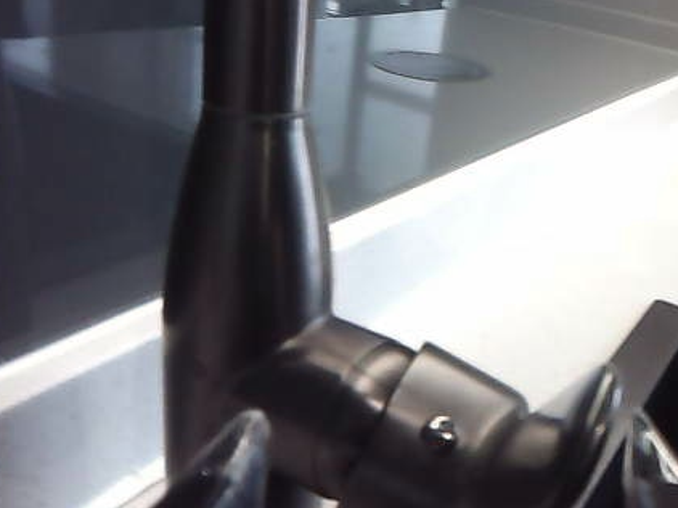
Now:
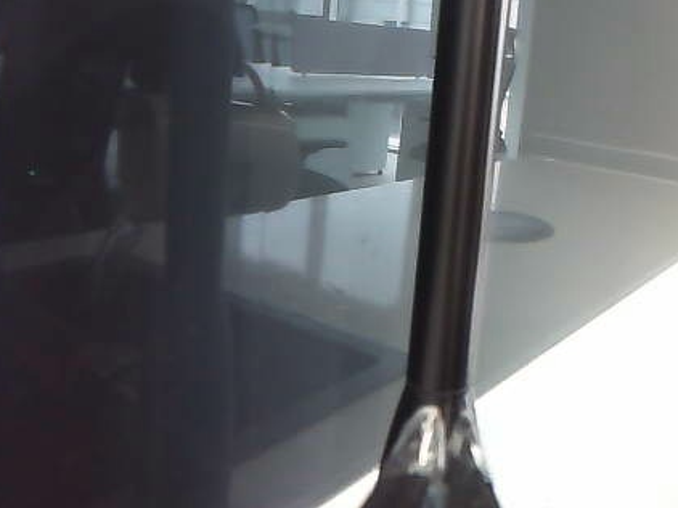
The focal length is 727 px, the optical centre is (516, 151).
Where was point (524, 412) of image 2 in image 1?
[435, 231]
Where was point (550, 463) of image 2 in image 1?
[464, 289]
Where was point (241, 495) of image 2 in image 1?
[8, 282]
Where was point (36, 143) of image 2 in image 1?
out of view
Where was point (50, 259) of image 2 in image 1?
out of view
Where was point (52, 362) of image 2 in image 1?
out of view
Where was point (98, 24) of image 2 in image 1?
out of view
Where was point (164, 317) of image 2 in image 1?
out of view
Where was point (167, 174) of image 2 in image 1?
out of view
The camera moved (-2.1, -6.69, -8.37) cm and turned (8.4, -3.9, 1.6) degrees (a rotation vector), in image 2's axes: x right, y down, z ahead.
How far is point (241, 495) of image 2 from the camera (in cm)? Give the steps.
In image 1: (8, 282)
Lens distortion: small
Corrected for the turn = (8, 282) rotated by (-8.4, 3.9, -1.6) degrees = (66, 401)
Disparity in x = 66 - 241 = -175 px
Pixels from centre = 66 - 516 = -450 px
Depth = (focal length × move right - pixels from centre × move ahead) / disparity = (727 × (-2.1) - (-450) × (-8.37)) / (-175) = (-1526.7 - 3766.5) / (-175) = -5293.2 / (-175) = 30.2 cm
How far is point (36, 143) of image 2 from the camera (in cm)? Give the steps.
In image 1: out of view, so can't triangulate
Depth ≈ 21.3 cm
